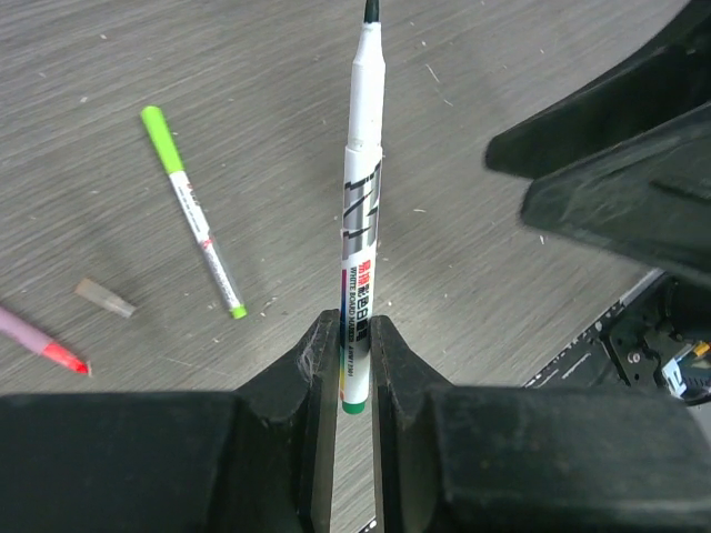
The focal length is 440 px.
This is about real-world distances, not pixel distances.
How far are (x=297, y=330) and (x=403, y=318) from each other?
0.083 m

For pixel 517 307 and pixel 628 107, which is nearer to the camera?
pixel 628 107

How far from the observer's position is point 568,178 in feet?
0.405

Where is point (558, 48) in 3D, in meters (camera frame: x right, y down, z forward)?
(0.188, -0.205, 0.401)

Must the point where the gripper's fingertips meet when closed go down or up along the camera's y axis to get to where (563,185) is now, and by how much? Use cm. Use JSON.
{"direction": "up", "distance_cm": 4.1}

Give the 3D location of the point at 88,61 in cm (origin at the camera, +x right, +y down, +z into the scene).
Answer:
(-16.4, -12.7, 26.4)

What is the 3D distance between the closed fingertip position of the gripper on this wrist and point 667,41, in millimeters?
155

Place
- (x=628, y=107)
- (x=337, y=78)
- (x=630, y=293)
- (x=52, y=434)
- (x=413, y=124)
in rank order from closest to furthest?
(x=52, y=434) → (x=628, y=107) → (x=337, y=78) → (x=413, y=124) → (x=630, y=293)

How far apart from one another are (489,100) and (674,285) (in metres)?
0.262

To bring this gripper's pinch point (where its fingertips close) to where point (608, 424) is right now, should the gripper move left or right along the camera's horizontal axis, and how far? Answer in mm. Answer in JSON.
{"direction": "right", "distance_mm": 22}

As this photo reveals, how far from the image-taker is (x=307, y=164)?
12.23 inches

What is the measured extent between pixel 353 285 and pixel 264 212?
184mm

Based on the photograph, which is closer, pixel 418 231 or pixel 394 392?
pixel 394 392

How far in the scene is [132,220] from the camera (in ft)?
0.882

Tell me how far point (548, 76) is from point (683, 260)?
32.8cm

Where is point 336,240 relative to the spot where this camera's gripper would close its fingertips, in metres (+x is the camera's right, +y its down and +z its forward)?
(-0.012, -0.037, 0.167)

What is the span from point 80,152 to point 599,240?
27.9cm

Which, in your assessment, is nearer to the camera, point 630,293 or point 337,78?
point 337,78

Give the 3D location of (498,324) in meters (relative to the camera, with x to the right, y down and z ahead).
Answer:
(0.119, 0.047, 0.364)

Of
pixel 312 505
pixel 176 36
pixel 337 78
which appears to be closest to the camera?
pixel 312 505

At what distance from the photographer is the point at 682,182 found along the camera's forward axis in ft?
0.393

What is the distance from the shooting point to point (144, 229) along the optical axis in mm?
271

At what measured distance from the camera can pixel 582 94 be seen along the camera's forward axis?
0.167 metres

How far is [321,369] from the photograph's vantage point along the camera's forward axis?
0.095 meters

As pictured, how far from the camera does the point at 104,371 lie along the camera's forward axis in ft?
0.853

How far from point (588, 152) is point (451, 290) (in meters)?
0.185

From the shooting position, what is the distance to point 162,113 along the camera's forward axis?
0.910 ft
